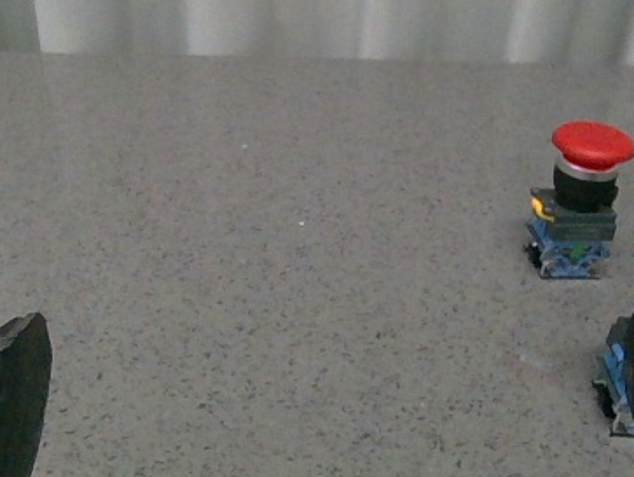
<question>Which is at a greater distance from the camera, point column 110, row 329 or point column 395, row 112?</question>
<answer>point column 395, row 112</answer>
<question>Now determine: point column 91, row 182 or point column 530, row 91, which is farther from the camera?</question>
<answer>point column 530, row 91</answer>
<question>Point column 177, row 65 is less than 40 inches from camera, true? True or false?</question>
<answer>true</answer>
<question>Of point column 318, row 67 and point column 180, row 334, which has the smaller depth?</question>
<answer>point column 180, row 334</answer>
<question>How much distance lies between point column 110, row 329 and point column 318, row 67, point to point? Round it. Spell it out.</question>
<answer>fifteen inches</answer>
